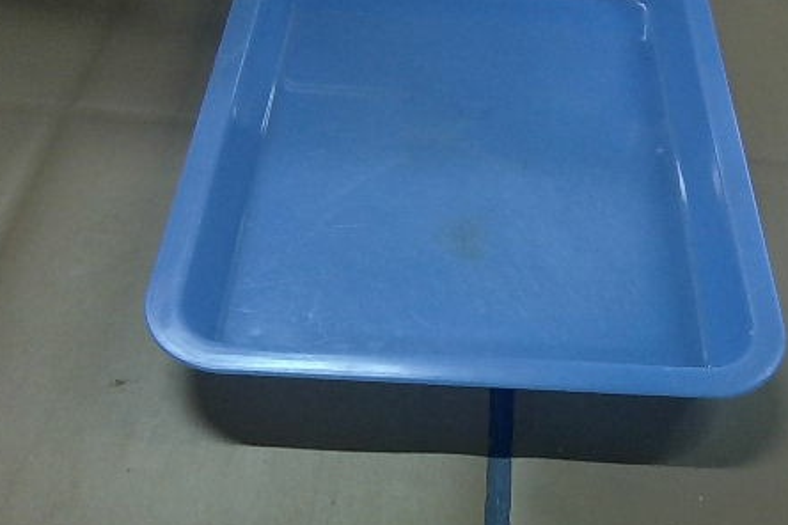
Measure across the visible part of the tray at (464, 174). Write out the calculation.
Actual span ≈ 26.4 cm
Opposite edges: (190, 150), (745, 171)
Apparent span = √((745 − 190)² + (171 − 150)²) = 555 px
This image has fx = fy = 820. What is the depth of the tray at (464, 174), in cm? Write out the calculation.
Distance = focal length × actual span ÷ apparent span = 820 × 26.4 ÷ 555 = 39.0 cm
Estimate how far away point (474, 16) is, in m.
0.50
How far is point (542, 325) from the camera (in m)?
0.38
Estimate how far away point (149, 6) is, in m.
0.49
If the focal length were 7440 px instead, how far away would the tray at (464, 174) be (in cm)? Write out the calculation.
Distance = focal length × actual span ÷ apparent span = 7440 × 26.4 ÷ 555 = 353.9 cm
